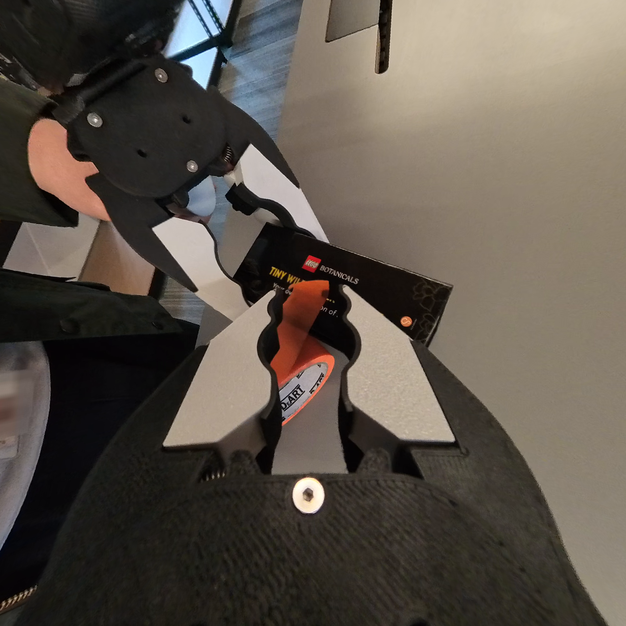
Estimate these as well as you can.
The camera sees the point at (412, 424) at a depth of 67 mm.
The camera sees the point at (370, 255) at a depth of 281 mm.
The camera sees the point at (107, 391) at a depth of 297 mm.
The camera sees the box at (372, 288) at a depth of 152 mm.
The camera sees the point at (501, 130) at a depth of 271 mm.
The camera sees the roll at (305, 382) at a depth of 238 mm.
